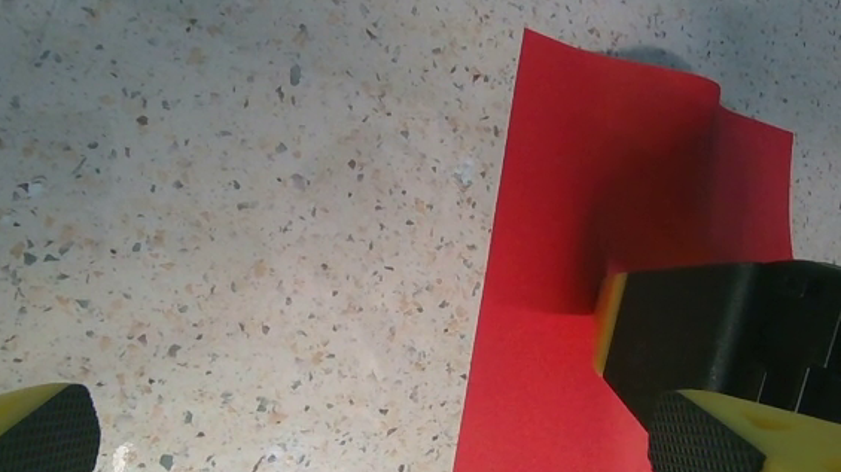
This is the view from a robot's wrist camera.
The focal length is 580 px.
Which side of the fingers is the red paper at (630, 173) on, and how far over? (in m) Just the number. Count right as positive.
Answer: 0.10
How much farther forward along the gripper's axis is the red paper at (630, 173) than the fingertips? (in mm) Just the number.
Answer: 136
